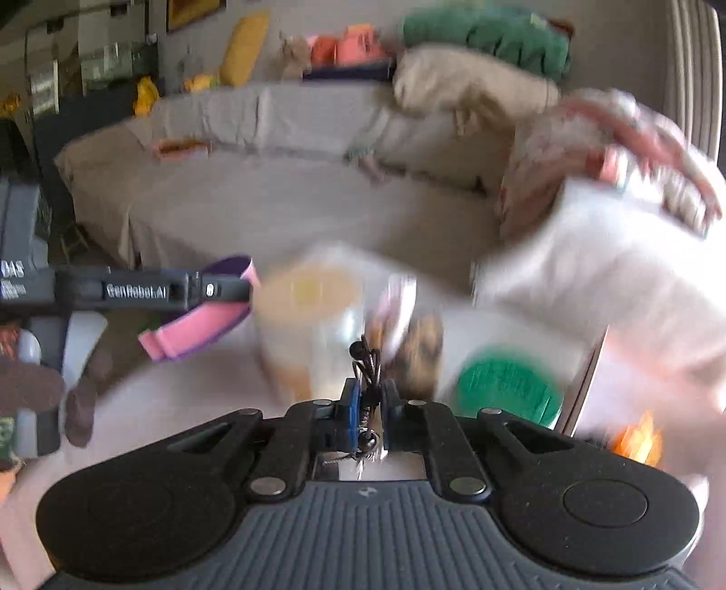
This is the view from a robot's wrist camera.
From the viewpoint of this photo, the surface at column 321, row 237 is sixty-two centimetres away.
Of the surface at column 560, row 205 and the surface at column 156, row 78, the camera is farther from the surface at column 156, row 78.
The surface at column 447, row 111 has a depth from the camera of eighty centimetres.
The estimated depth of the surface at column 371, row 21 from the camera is ninety-one centimetres.
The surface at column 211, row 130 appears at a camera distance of one hundred thirty-two centimetres.
